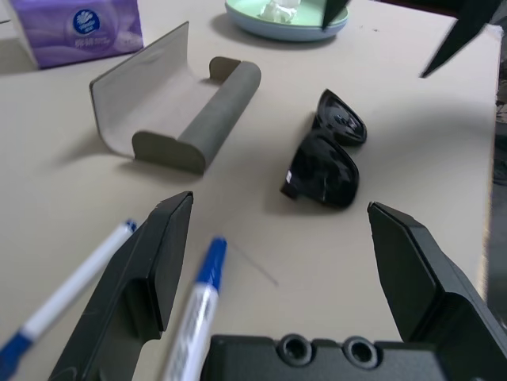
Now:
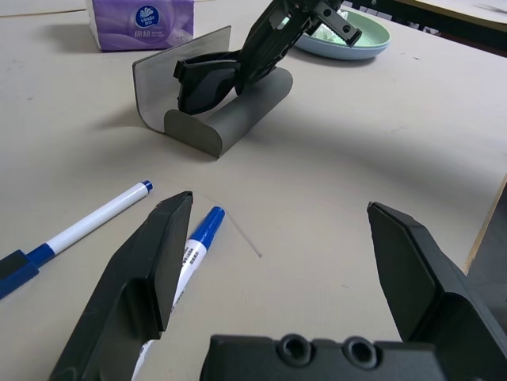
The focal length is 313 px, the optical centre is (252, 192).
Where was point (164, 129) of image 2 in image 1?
[134, 153]
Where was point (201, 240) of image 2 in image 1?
[210, 281]
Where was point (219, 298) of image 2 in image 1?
hidden
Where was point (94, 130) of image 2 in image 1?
[52, 167]
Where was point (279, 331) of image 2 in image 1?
hidden
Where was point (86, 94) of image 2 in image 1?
[33, 124]
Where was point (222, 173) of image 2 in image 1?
[210, 192]
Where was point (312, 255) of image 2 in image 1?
[327, 269]
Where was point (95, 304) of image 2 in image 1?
on the gripper
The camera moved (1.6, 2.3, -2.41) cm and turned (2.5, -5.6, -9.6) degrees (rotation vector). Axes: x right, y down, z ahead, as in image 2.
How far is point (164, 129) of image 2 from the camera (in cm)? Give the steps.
Match in image 1: (134, 153)
Lens distortion: small
Without the rotation = (134, 153) rotated by (-2.5, 5.6, 9.6) degrees = (175, 152)
Shift in y = 152 − 129 = 23 px
Pixels from centre = 152 − 192 = -40 px
Depth = (focal length × move down − pixels from centre × move ahead) / shift = (313 × 2.3 − (-40) × (-2.41)) / 23 = (719.9 − 96.4) / 23 = 623.5 / 23 = 27.1 cm
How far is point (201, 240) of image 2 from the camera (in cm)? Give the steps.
Match in image 1: (210, 281)
Lens distortion: small
Without the rotation = (210, 281) rotated by (-2.5, 5.6, 9.6) degrees = (225, 289)
Shift in y = 289 − 240 = 49 px
Pixels from centre = 289 − 192 = 97 px
Depth = (focal length × move down − pixels from centre × move ahead) / shift = (313 × 2.3 − 97 × (-2.41)) / 49 = (719.9 − (-233.77)) / 49 = 953.67 / 49 = 19.5 cm
